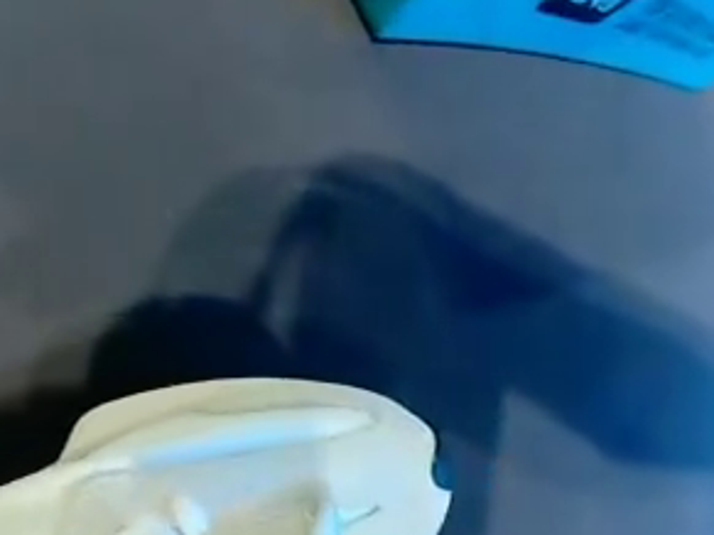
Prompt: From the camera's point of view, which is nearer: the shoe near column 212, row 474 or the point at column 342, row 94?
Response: Going with the shoe near column 212, row 474.

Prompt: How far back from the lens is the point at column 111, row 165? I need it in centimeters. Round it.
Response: Approximately 18 cm.

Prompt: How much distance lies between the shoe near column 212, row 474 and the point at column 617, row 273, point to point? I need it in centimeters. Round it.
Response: It's about 26 cm.

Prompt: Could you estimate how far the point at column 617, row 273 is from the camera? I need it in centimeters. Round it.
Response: Approximately 28 cm.

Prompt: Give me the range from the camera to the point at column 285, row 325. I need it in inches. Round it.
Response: 8 in or so.

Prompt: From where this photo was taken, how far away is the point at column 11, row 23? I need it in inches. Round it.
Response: Somewhere near 7 in.

